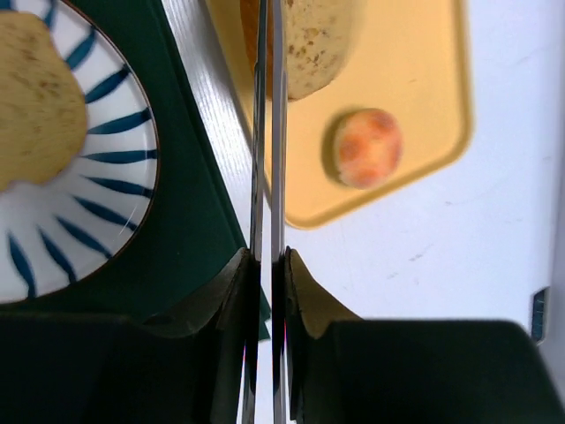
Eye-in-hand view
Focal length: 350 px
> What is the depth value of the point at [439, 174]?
I'd say 14.4 inches.
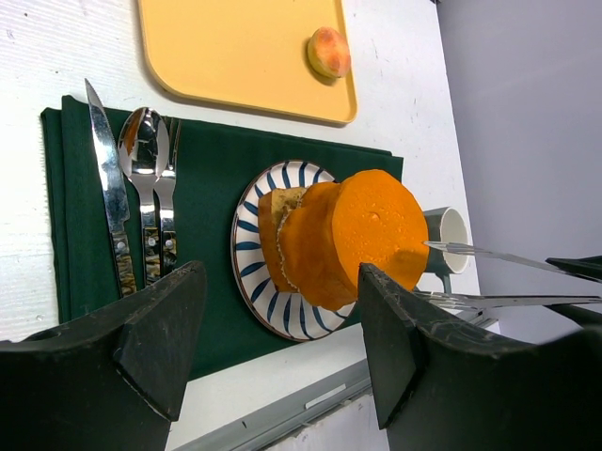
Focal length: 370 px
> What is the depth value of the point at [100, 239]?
I'd say 11.1 inches.
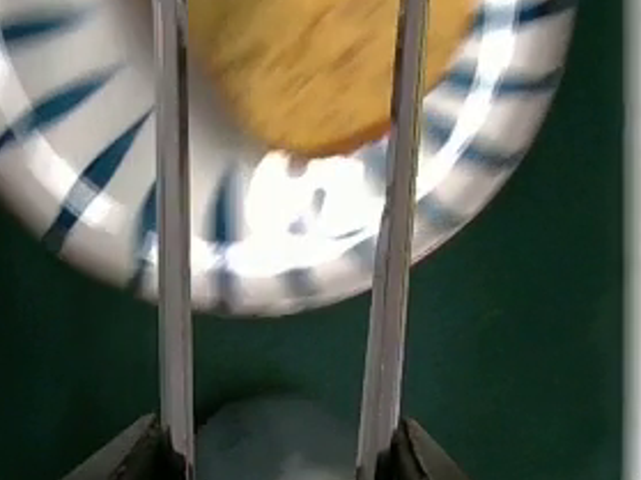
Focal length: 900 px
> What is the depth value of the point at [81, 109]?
I'd say 11.2 inches.
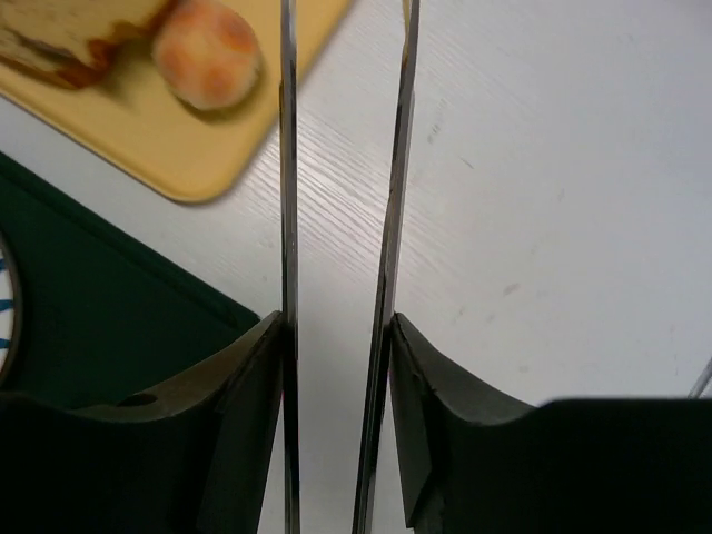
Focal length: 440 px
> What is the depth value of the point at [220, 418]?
I'd say 3.0 inches.
